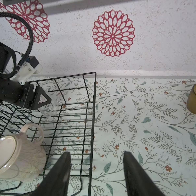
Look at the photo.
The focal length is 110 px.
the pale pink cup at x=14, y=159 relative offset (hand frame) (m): 0.174 left, 0.131 down and 0.090 forward
